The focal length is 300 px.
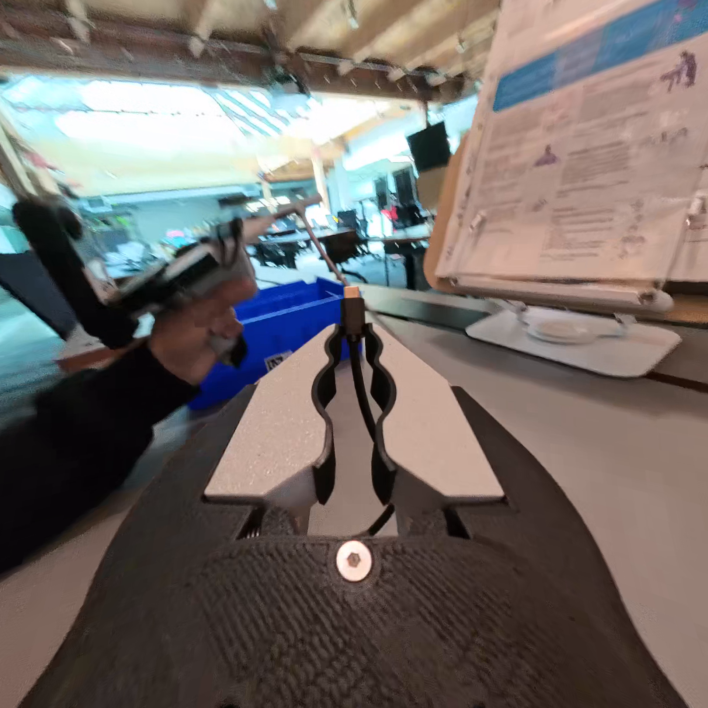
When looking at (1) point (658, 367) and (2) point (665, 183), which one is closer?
(2) point (665, 183)

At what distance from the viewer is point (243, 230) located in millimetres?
250

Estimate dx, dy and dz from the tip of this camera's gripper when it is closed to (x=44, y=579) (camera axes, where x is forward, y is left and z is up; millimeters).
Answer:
(64, 226, -179)

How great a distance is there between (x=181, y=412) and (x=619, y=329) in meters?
0.613

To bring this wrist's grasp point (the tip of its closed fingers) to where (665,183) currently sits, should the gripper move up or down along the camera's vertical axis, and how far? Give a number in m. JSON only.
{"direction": "up", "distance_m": 0.140}

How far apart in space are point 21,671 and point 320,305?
0.378 meters

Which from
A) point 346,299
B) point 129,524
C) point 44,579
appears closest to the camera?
point 129,524

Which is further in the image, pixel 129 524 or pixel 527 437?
pixel 527 437

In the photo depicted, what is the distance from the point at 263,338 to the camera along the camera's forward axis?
39.4 cm

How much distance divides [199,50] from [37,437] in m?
5.940

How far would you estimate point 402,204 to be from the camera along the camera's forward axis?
281.5 cm

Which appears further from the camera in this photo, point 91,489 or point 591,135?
point 591,135

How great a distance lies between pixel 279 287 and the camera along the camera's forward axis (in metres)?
0.586

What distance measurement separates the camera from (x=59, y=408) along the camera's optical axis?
241 mm

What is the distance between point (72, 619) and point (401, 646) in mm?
273

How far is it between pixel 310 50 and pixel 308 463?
7109mm

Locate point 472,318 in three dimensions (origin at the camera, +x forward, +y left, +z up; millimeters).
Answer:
(549, -220, 65)

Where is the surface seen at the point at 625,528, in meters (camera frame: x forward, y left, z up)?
(0.192, -0.176, -0.113)

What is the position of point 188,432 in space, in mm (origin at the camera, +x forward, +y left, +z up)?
(358, 199, -95)

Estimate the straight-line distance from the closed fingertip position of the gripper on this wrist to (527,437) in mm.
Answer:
221

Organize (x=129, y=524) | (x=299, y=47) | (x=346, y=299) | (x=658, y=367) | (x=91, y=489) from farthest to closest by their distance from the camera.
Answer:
(x=299, y=47)
(x=658, y=367)
(x=91, y=489)
(x=346, y=299)
(x=129, y=524)

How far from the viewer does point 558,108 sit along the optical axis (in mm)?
339

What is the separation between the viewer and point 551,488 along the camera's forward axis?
6.5 centimetres

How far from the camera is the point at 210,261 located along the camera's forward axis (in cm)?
25.0

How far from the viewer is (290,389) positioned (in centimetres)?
9.2

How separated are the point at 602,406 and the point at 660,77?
314 mm

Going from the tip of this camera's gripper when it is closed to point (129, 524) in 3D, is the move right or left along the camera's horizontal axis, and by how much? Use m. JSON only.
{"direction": "left", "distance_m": 0.044}
